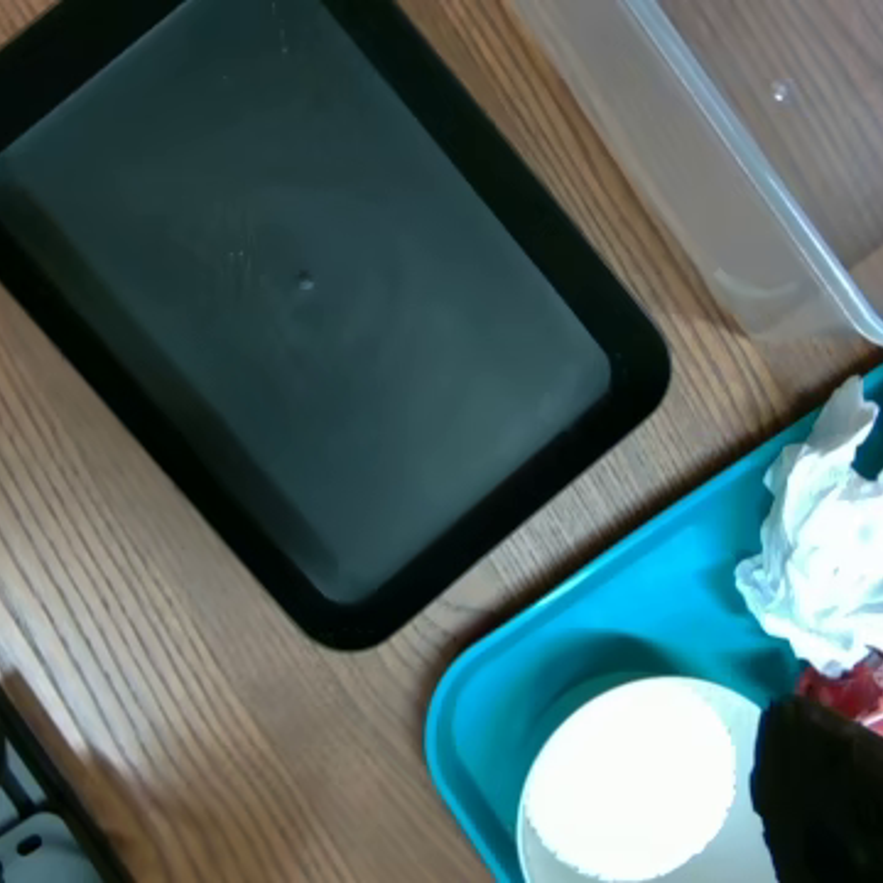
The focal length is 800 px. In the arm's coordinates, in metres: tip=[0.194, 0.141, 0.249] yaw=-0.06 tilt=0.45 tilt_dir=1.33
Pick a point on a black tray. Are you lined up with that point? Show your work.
Black tray: at (20, 96)
Where the gripper would land: (330, 510)
Offset right in the image ~ -0.134 m
Offset up in the image ~ 0.176 m
Image right, in the arm's axes = (cos(yaw), sin(yaw)) = (cos(-0.06), sin(-0.06)) = (0.998, -0.060)
Image up, in the arm's axes = (-sin(yaw), cos(yaw)) = (0.060, 0.998)
Move = offset right * image right + offset up * image up = -0.134 * (0.998, -0.060) + 0.176 * (0.060, 0.998) = (-0.123, 0.184) m
Goal = tip + move = (0.194, 0.141) + (-0.123, 0.184) = (0.071, 0.325) m
Distance to move = sqrt((-0.123)**2 + 0.184**2) = 0.221 m
Lined up (within 0.02 m)? 0.221 >= 0.02, so no
